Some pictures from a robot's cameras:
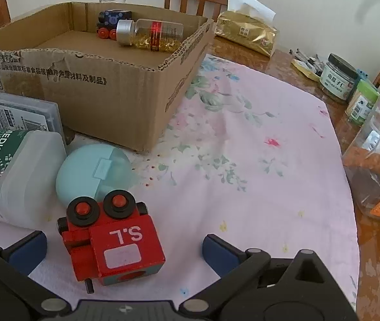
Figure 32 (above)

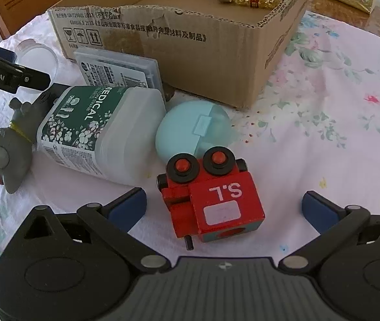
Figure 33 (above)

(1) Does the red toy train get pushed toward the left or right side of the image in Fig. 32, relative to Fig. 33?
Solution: left
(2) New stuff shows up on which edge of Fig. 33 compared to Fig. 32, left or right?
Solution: left
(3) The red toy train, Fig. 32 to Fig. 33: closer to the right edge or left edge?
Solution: right edge
